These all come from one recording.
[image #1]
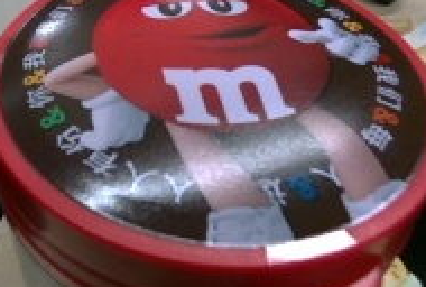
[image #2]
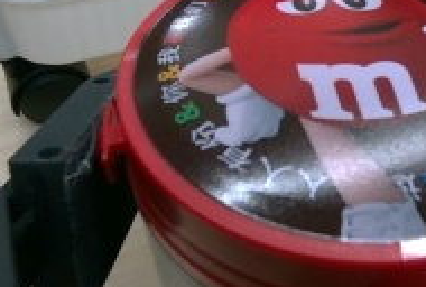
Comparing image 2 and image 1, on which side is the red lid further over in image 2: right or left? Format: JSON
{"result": "right"}

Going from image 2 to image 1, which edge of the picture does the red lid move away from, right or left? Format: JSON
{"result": "right"}

